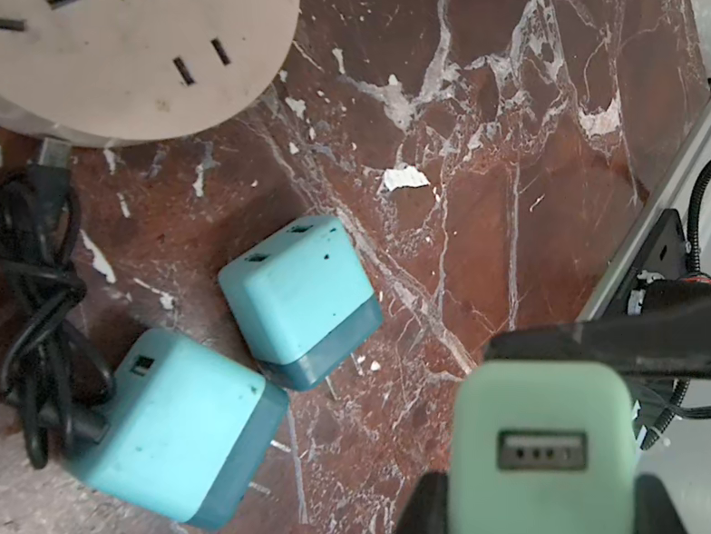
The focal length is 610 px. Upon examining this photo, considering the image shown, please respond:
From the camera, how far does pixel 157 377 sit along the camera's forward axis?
8.10 inches

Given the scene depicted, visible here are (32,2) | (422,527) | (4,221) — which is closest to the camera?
(422,527)

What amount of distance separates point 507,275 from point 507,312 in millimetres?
19

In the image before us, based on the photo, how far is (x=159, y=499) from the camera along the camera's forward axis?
20.8 centimetres

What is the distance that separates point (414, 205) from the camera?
0.294 metres

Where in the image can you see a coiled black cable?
[40,298]

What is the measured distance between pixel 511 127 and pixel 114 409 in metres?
0.222

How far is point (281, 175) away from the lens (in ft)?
0.824

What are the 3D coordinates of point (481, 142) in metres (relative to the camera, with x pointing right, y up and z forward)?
(0.066, 0.061, 0.319)

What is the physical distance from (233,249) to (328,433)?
0.268ft

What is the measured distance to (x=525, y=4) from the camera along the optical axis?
0.336m

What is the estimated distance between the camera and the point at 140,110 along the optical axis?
19.0 centimetres

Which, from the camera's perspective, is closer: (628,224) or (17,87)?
(17,87)

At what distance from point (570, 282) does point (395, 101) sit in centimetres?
17.5

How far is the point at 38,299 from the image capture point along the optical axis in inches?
7.79

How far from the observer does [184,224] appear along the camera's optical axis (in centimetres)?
23.3

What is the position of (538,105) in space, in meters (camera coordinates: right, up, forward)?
(0.107, 0.089, 0.349)

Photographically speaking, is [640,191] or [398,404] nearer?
[398,404]
